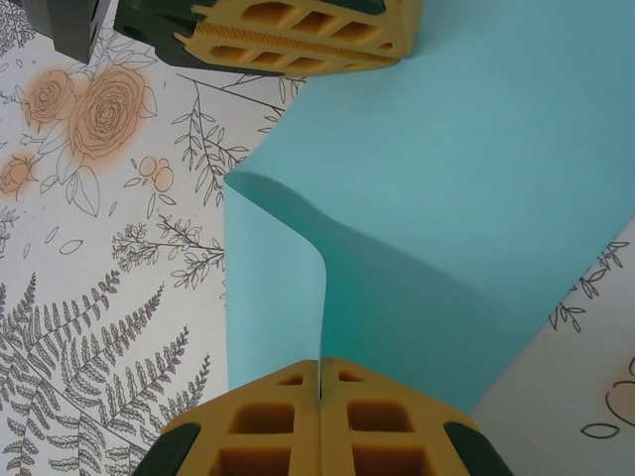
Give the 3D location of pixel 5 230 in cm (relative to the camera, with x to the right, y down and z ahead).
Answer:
(-13.9, -0.3, 17.3)

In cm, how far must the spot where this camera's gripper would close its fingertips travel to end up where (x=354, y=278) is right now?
3.0

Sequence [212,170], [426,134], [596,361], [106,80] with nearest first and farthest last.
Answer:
[596,361], [426,134], [212,170], [106,80]

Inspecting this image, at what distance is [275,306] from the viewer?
0.383ft

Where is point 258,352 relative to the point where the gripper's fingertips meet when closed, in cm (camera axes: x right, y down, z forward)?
(-1.8, 0.0, 2.2)

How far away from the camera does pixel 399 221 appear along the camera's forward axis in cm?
10.8

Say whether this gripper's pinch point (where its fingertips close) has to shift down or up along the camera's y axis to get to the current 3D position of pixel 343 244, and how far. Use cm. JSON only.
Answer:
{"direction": "up", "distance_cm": 3.2}

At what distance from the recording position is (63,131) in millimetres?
171

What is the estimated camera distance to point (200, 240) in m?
0.133

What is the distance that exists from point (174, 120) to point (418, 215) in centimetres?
10.0

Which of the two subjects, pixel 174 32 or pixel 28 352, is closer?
pixel 174 32

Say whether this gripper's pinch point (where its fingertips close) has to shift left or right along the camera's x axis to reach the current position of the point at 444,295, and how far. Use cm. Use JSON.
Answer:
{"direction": "right", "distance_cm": 3.2}

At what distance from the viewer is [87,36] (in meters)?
0.095

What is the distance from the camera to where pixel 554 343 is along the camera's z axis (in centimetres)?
9.1

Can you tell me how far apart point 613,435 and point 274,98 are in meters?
0.130

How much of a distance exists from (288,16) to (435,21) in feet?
0.184

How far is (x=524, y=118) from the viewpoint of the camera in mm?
103

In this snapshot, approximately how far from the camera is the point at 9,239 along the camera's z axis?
0.558 ft

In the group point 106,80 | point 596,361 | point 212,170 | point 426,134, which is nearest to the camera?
point 596,361

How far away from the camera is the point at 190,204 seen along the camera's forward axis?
138mm

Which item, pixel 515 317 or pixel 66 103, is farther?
pixel 66 103

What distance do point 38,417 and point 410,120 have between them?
16.9 centimetres

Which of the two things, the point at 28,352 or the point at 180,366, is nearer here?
the point at 180,366

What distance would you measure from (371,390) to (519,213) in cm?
5.9

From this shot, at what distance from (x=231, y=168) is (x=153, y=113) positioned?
4.7cm

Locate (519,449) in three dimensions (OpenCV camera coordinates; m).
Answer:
(0.047, 0.049, 0.090)

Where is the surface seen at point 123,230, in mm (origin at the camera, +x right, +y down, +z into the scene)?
(-74, -3, 147)
